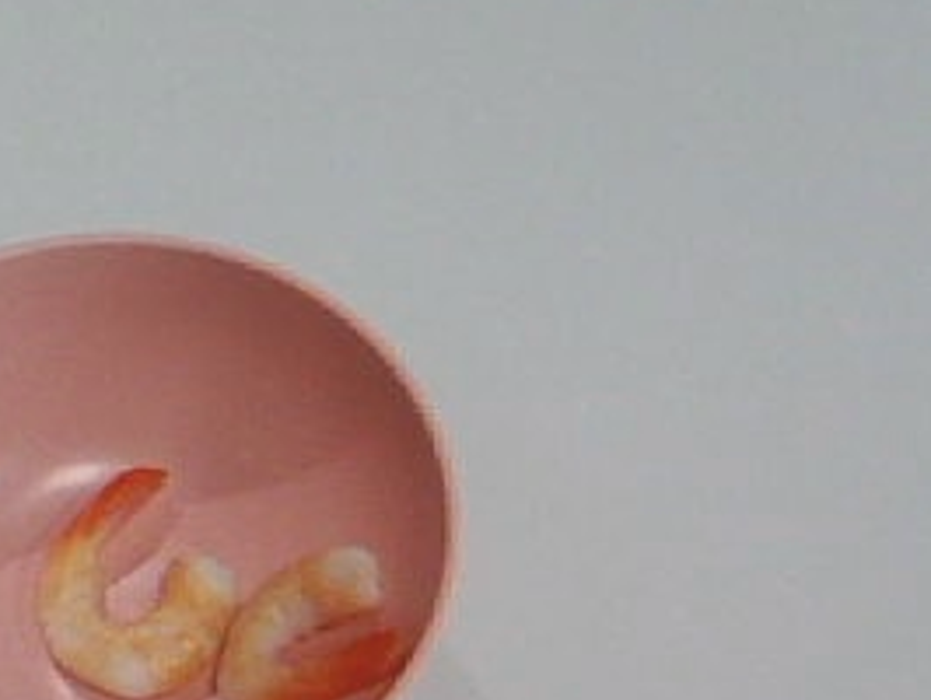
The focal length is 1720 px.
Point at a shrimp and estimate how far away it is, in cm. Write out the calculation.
Location: (264, 684)
Edges: (220, 669), (376, 607)
Size in pixels = √((376 − 220)² + (669 − 607)²) = 168 px
Real size ≈ 3.6 cm
Distance from the camera = focal length × real size ÷ size in pixels = 1720 × 3.6 ÷ 168 = 36.9 cm
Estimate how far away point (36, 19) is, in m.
0.480
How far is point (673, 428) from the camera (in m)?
0.410
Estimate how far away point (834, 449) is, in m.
0.408
